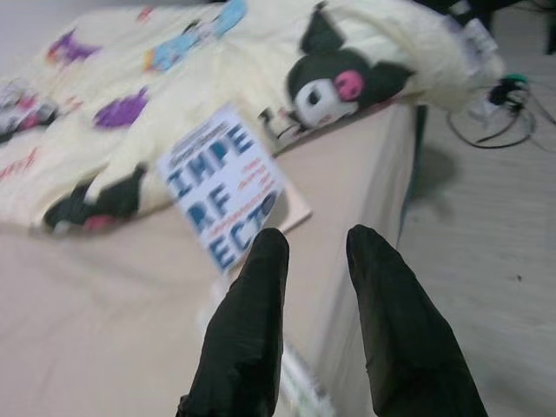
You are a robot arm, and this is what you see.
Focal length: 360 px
**i need the depth for the book at pixel (224, 185)
A. 9.1 in B. 42.2 in C. 4.2 in D. 19.6 in**
D

**i need the depth for the spot at (438, 327)
A. 4.8 in B. 2.6 in C. 8.8 in D. 1.4 in**
B

**i need the depth for the spot at (102, 130)
A. 14.6 in B. 42.4 in C. 24.9 in**
C

**i need the depth for the spot at (406, 56)
A. 19.8 in B. 38.8 in**
A

**i need the depth for the spot at (248, 156)
A. 8.9 in B. 43.2 in C. 19.6 in D. 4.1 in**
C

**i need the depth for the spot at (480, 153)
A. 64.0 in B. 177.7 in C. 106.6 in D. 38.4 in**
D

**Between the spot at (139, 115) and the spot at (47, 24), what's closest to the camera?
A. the spot at (139, 115) B. the spot at (47, 24)**
A

